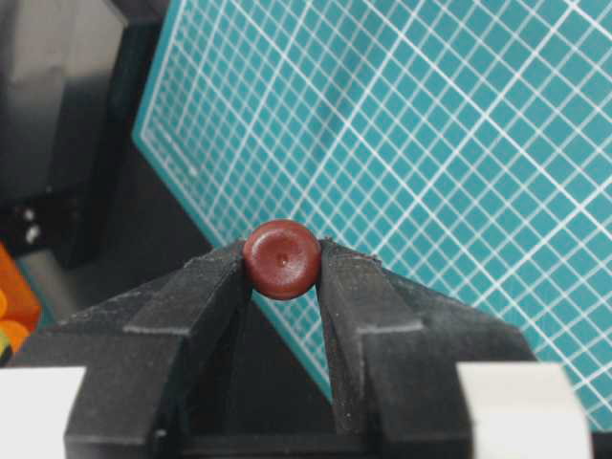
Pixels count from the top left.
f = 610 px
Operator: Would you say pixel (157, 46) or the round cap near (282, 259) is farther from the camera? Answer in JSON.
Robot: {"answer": "pixel (157, 46)"}
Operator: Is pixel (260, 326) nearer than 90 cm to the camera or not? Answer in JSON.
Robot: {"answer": true}
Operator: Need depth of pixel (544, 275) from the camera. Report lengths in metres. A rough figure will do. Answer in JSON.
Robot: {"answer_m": 0.24}
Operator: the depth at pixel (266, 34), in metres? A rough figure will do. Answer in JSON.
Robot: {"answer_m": 0.31}
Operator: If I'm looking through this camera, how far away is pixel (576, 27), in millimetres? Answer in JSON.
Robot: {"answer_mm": 209}
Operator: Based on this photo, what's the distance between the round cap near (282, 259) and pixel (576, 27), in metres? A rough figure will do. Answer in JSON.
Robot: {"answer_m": 0.14}
